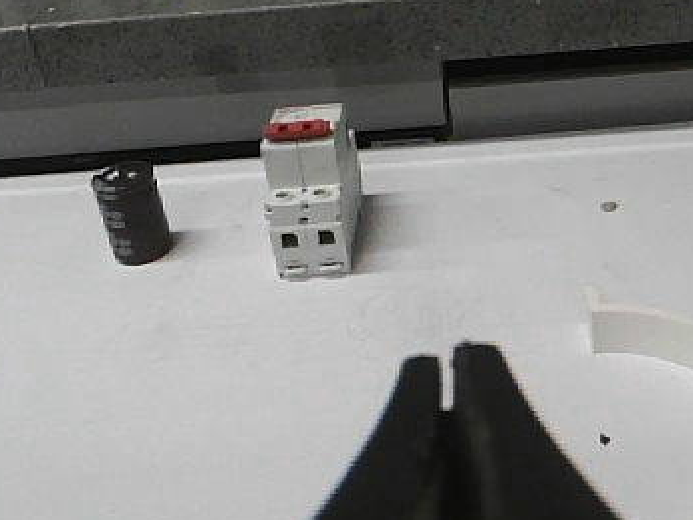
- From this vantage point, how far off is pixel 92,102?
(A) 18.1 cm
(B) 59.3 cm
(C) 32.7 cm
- B
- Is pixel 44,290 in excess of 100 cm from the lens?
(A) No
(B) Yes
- A
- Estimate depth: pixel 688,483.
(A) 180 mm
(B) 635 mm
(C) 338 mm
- C
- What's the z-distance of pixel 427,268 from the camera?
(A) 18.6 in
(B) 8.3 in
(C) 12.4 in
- A
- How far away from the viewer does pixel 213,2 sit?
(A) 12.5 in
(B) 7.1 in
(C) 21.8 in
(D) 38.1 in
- C
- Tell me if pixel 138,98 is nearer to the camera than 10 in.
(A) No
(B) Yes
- A
